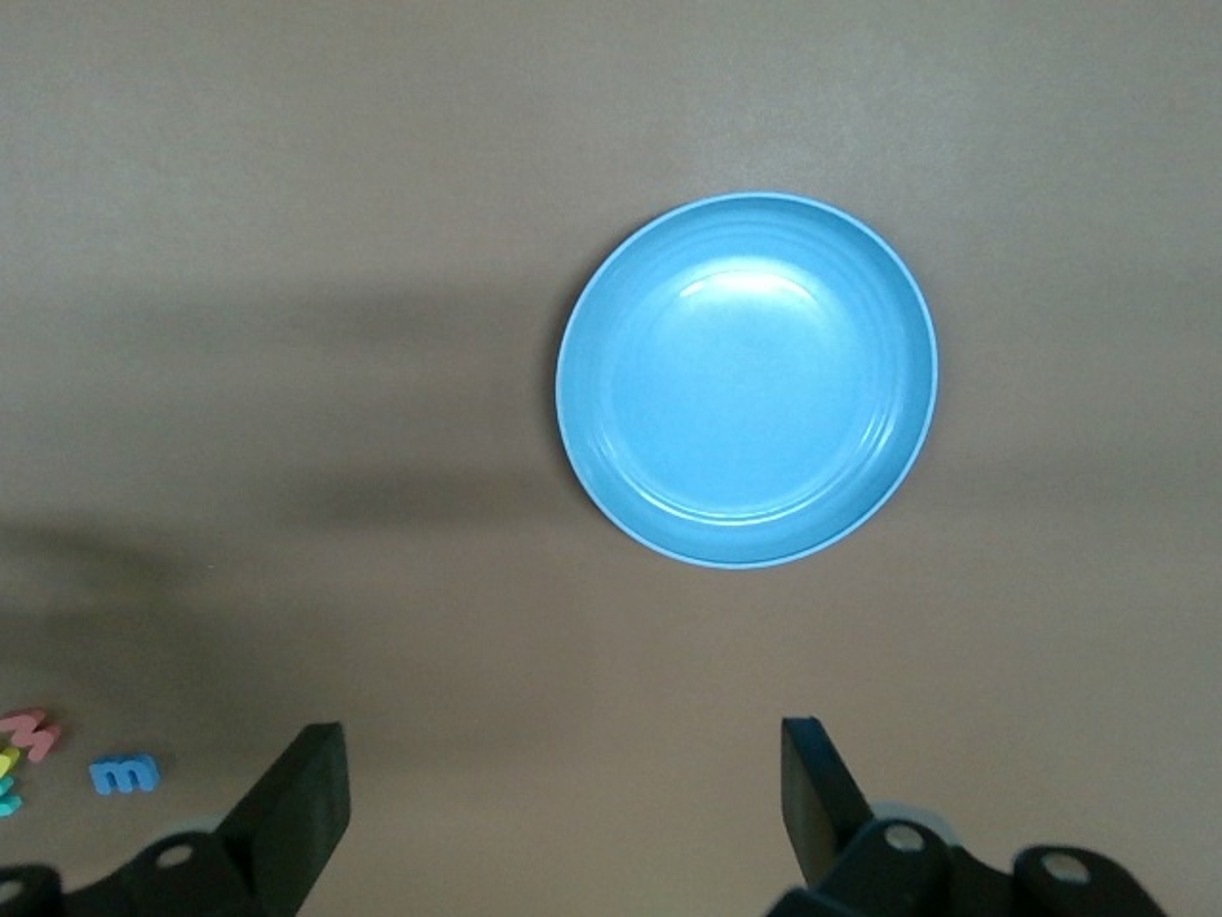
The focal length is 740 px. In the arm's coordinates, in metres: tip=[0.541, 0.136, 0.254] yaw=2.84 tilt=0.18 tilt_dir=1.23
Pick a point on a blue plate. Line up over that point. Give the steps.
Blue plate: pixel (749, 371)
Spot straight below the gripper: (592, 441)
Error right in the picture ≈ 0.085 m
Error up in the picture ≈ 0.035 m
Picture right, in the arm's axes = (cos(yaw), sin(yaw)) = (cos(2.84), sin(2.84)) = (-0.955, 0.297)
Picture up, in the arm's axes = (-sin(yaw), cos(yaw)) = (-0.297, -0.955)
Move = error right × picture right + error up × picture up = 0.085 × (-0.955, 0.297) + 0.035 × (-0.297, -0.955) = (-0.092, -0.008) m
Target = tip + move = (0.541, 0.136) + (-0.092, -0.008) = (0.449, 0.128) m
Length of the move = √((-0.092)² + (-0.008)²) = 0.092 m
Lined up already (within 0.02 m)? 0.092 ≥ 0.02, so no
